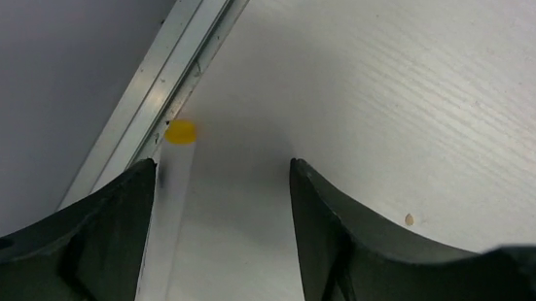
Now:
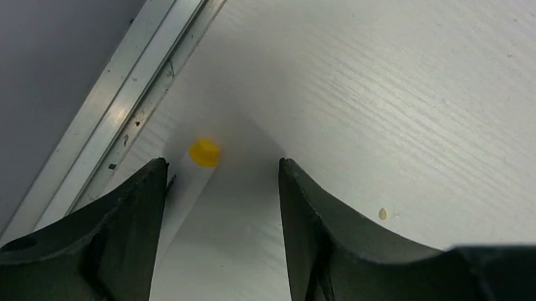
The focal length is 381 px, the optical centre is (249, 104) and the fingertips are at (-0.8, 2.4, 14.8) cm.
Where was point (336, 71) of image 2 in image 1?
[360, 73]
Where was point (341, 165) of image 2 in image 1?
[364, 168]
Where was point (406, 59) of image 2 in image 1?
[435, 60]
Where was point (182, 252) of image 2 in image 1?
[205, 237]
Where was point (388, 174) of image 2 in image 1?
[415, 179]
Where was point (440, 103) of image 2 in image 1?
[472, 106]
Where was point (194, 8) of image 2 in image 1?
[219, 8]
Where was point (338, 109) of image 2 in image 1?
[361, 111]
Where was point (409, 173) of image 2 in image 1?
[438, 178]
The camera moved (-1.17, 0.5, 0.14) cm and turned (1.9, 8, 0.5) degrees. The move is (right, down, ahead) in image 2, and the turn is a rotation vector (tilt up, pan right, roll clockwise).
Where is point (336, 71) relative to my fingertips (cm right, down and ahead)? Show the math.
Match in image 1: (360, 73)
Lens distortion: small
Without the rotation = (360, 73) rotated by (-1.9, -8, -0.5) degrees = (304, 86)
Parallax in x = 304 - 336 = -32 px
Pixels from centre = 304 - 249 = 55 px
Depth = (focal length * move right - pixels from centre * move ahead) / parallax = (381 * (-1.17) - 55 * 0.14) / (-32) = (-445.77 - 7.7) / (-32) = -453.47 / (-32) = 14.2 cm
Right of the camera = (x - centre x) * depth / focal length = (336 - 249) * 14.2 / 381 = 3.2 cm
Down from the camera = (y - centre y) * depth / focal length = (71 - 104) * 14.2 / 381 = -1.2 cm
From the fingertips = (right, down, depth) - fingertips = (3.2, -1.2, 14.2) - (-0.8, 2.4, 14.8) = (4.0, -3.6, -0.6) cm
Between the fingers? no
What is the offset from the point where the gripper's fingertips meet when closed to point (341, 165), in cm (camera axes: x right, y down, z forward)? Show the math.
Match in image 1: (364, 168)
Lens distortion: small
Without the rotation = (364, 168) rotated by (-1.9, -8, -0.5) degrees = (309, 178)
Parallax in x = 309 - 341 = -32 px
Pixels from centre = 309 - 249 = 60 px
Depth = (focal length * move right - pixels from centre * move ahead) / parallax = (381 * (-1.17) - 60 * 0.14) / (-32) = (-445.77 - 8.4) / (-32) = -454.17 / (-32) = 14.2 cm
Right of the camera = (x - centre x) * depth / focal length = (341 - 249) * 14.2 / 381 = 3.4 cm
Down from the camera = (y - centre y) * depth / focal length = (165 - 104) * 14.2 / 381 = 2.3 cm
From the fingertips = (right, down, depth) - fingertips = (3.4, 2.3, 14.2) - (-0.8, 2.4, 14.8) = (4.2, -0.1, -0.6) cm
Between the fingers? maybe
